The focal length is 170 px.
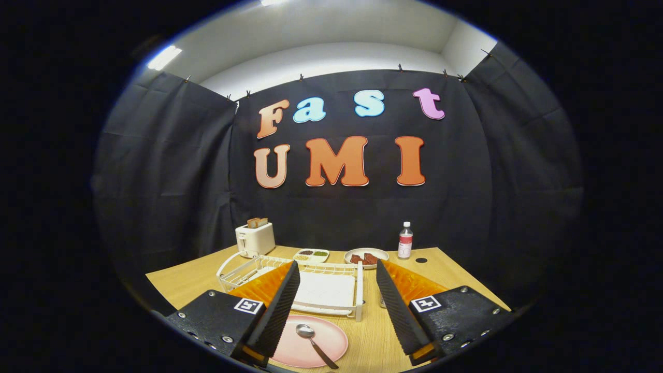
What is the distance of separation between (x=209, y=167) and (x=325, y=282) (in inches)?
41.30

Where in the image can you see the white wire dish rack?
(321, 290)

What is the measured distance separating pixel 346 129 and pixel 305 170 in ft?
1.15

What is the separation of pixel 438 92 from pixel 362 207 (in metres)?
0.98

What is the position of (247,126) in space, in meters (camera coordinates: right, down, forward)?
(-0.659, -0.568, 1.047)

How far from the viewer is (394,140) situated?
0.81 meters

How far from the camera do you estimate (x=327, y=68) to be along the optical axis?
1004mm

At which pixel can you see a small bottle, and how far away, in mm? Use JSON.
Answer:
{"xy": [405, 241], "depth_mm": 631}

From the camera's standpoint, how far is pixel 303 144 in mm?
935

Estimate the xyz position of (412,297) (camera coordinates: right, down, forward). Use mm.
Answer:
(44, 69, 73)

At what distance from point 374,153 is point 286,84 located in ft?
3.07

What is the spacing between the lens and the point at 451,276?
16.39 inches

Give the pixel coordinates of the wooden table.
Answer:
(373, 336)

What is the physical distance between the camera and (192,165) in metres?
0.75

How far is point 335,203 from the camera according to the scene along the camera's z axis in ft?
2.89

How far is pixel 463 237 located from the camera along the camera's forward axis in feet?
2.33

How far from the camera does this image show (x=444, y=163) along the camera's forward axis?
29.56 inches

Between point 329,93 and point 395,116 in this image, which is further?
point 329,93

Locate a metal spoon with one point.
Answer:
(313, 341)

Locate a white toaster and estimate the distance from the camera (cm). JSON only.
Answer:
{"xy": [255, 238], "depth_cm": 63.1}

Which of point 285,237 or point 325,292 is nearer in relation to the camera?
point 325,292
